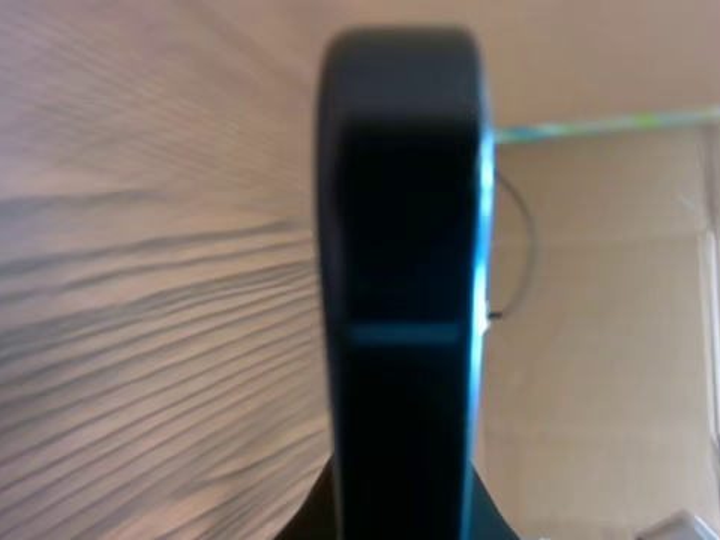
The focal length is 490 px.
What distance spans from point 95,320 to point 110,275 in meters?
0.02

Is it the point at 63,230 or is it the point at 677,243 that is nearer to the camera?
the point at 63,230

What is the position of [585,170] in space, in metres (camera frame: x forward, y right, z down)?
(0.930, 0.450, -0.199)

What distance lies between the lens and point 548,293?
95.6cm

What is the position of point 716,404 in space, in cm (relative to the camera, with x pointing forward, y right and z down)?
(84.2, 66.5, 25.1)

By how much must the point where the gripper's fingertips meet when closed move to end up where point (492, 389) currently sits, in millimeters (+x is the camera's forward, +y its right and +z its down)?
(900, 269, 215)

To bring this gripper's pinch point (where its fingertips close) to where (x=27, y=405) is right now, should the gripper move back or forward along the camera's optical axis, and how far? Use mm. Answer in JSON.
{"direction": "forward", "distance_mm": 55}

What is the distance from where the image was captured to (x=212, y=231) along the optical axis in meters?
0.23

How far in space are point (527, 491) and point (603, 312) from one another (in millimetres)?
397

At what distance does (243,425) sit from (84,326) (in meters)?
0.10

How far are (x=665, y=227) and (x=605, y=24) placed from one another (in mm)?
476

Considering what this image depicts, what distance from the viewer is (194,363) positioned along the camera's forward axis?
0.703ft

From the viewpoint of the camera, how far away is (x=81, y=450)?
165mm

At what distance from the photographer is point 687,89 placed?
0.75m

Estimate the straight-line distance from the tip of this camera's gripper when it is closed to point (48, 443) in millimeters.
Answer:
120

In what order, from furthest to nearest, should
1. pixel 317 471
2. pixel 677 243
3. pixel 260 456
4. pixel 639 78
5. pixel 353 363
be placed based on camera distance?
pixel 677 243 > pixel 639 78 > pixel 317 471 > pixel 260 456 > pixel 353 363

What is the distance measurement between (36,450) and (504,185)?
0.96 meters

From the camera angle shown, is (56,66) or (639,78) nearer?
(56,66)

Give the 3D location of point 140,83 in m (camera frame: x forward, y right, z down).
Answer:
(0.196, -0.084, -0.072)

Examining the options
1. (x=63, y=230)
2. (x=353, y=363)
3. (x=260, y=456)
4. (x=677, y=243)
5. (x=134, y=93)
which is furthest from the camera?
(x=677, y=243)

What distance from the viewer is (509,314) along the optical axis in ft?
3.23

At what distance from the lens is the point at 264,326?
265mm

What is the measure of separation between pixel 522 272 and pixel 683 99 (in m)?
0.42

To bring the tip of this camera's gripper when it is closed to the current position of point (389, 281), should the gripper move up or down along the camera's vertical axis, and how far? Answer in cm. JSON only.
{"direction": "up", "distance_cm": 3.3}

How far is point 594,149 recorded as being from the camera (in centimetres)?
92.4

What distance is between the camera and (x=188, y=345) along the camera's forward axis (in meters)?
0.21

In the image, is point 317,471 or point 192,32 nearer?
point 192,32
